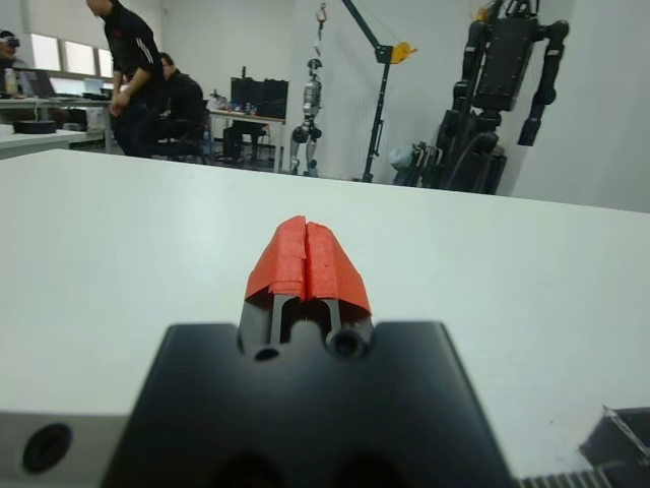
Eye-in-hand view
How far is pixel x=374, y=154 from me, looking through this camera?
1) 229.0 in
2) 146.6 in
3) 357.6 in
2
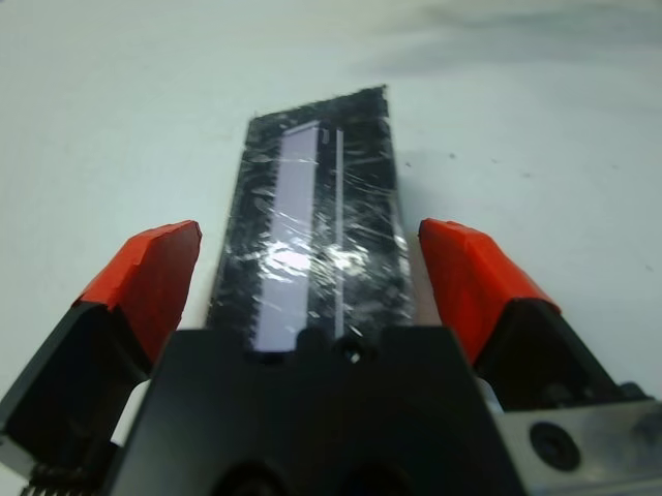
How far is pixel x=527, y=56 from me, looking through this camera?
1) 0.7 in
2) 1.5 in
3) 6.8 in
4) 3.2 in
3
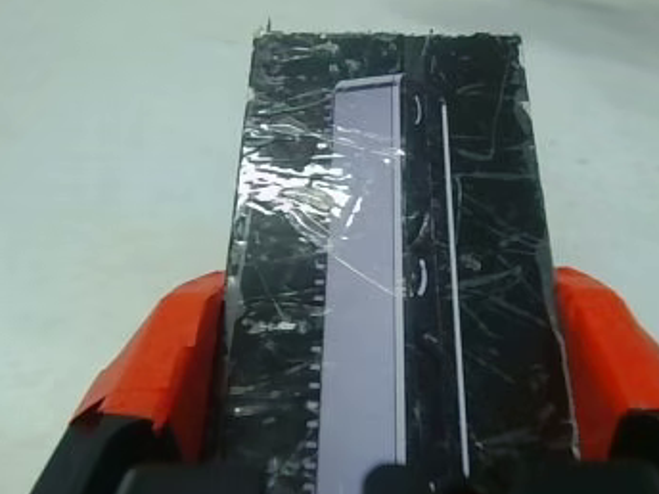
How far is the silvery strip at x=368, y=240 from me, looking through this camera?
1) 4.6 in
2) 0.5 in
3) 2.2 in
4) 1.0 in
1
